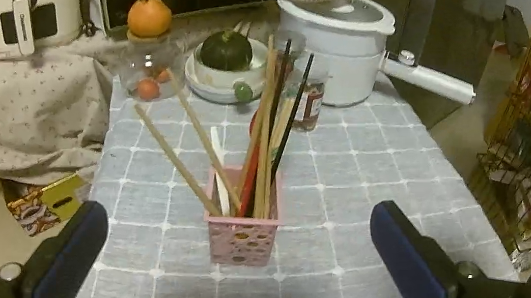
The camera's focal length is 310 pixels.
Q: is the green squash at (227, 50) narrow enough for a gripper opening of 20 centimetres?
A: Yes.
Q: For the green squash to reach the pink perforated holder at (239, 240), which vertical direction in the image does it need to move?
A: Down.
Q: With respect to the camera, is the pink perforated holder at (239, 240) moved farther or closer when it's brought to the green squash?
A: Farther.
